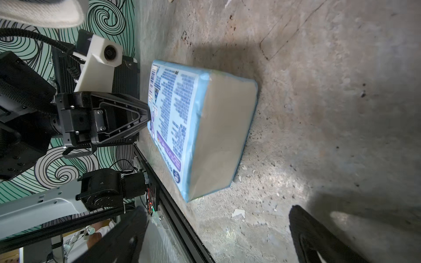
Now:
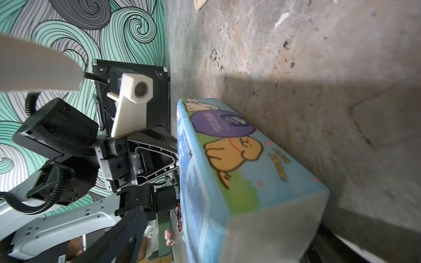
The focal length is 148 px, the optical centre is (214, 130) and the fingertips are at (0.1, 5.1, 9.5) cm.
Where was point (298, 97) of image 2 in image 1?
[237, 47]
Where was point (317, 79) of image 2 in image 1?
[246, 33]
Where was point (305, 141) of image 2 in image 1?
[242, 73]
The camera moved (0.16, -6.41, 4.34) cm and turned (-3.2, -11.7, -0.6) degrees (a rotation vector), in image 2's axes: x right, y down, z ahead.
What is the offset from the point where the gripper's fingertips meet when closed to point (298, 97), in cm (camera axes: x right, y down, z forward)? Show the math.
Match in image 1: (237, 47)
Lens distortion: small, but non-square pixels can throw off triangulation
Depth ≈ 8.9 cm
Right of the camera ≈ 5.0 cm
Down from the camera ≈ -1.8 cm
Offset = (right, down, depth) − fingertips = (5.0, -1.8, 8.9) − (0.1, 5.1, 9.5) = (4.9, -6.9, -0.6) cm
Would closing now pinch that exact spot? no
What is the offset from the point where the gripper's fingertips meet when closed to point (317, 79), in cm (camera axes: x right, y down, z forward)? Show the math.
Match in image 1: (246, 33)
Lens distortion: small, but non-square pixels can throw off triangulation
Depth ≈ 7.9 cm
Right of the camera ≈ 5.5 cm
Down from the camera ≈ -2.5 cm
Offset = (right, down, depth) − fingertips = (5.5, -2.5, 7.9) − (0.1, 5.1, 9.5) = (5.4, -7.6, -1.6) cm
Would closing now pinch that exact spot? no
